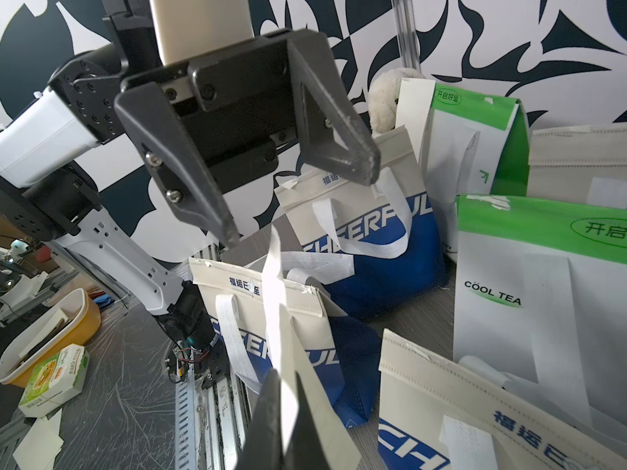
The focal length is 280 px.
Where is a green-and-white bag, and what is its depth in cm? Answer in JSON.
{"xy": [584, 286], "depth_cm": 19.7}
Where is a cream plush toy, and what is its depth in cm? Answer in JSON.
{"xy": [384, 90], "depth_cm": 60.7}
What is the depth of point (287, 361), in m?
0.079
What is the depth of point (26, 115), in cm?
29.1
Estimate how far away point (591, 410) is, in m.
0.205
